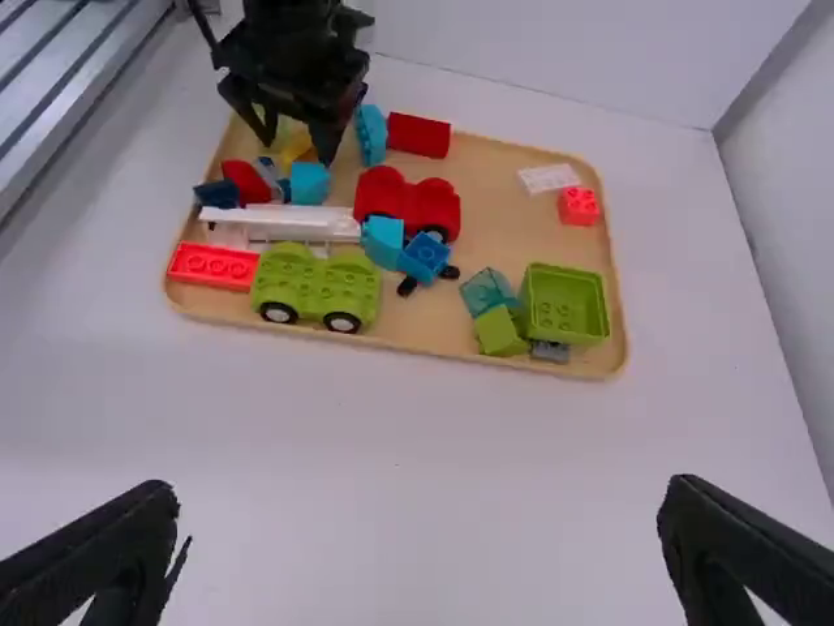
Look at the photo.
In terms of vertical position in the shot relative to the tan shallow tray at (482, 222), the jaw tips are further down.
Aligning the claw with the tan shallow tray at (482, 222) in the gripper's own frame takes 0.059 metres right and 0.058 metres down.
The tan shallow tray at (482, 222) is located 0.419 metres from the end effector's fingertips.
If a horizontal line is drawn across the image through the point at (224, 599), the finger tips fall above it.
